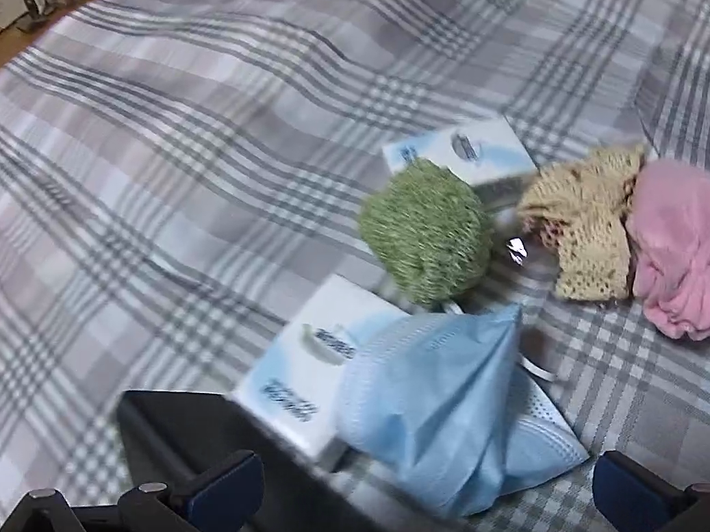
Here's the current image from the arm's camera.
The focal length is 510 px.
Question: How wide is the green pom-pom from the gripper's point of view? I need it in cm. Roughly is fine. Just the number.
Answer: 5

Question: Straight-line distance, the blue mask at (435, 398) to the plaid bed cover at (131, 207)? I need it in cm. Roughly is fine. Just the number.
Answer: 25

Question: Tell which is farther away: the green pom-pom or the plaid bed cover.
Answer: plaid bed cover

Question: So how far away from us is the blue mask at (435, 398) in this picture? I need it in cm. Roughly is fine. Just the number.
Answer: 17

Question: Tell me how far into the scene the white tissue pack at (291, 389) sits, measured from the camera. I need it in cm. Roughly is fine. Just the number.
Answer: 20

